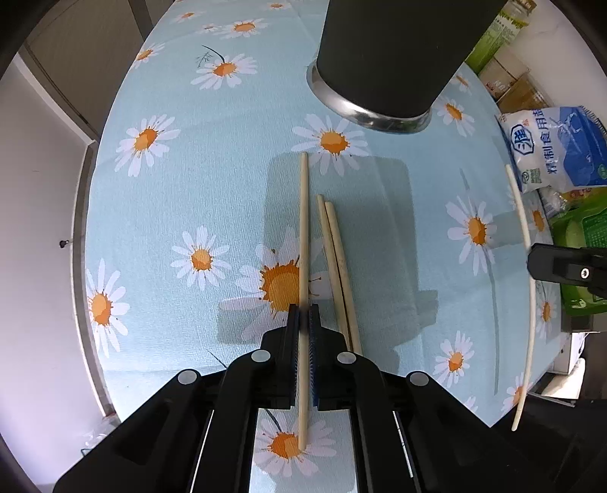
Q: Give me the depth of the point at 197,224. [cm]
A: It's roughly 13.3 centimeters from the lens.
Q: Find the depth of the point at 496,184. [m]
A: It's roughly 0.165 meters from the lens.
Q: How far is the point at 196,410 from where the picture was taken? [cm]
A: It's about 5.7 centimeters away.
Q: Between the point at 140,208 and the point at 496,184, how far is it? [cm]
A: It comes to 30.5 centimeters.
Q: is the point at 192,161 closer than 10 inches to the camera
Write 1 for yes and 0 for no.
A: 1
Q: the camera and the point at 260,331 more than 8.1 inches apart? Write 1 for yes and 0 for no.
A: 0
